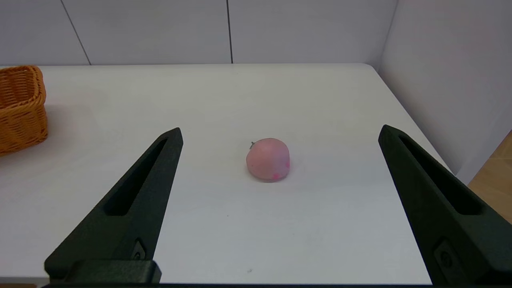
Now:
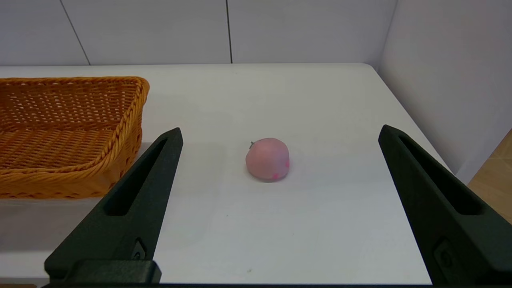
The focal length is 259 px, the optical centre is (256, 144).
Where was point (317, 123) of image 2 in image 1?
[318, 123]
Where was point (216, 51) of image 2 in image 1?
[216, 51]
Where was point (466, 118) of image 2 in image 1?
[466, 118]
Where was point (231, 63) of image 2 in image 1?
[231, 63]
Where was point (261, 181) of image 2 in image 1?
[261, 181]
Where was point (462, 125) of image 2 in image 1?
[463, 125]
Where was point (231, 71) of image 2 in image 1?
[231, 71]
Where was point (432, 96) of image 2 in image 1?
[432, 96]
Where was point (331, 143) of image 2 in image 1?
[332, 143]
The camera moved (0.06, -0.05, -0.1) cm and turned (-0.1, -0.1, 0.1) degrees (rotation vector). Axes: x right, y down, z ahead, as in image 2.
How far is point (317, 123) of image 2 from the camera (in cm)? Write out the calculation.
Match in image 1: (318, 123)
Lens distortion: small
Without the rotation = (318, 123) rotated by (0.1, 0.1, -0.1) degrees = (318, 122)
Parallax in x = 318 - 317 = 1 px, too small to triangulate
Depth by eye ~ 46.8 cm
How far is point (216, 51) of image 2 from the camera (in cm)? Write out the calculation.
Match in image 1: (216, 51)
Lens distortion: small
Without the rotation = (216, 51) rotated by (0.1, 0.1, -0.1) degrees = (216, 51)
Parallax in x = 216 - 216 = 0 px, too small to triangulate
Depth by eye ~ 67.6 cm
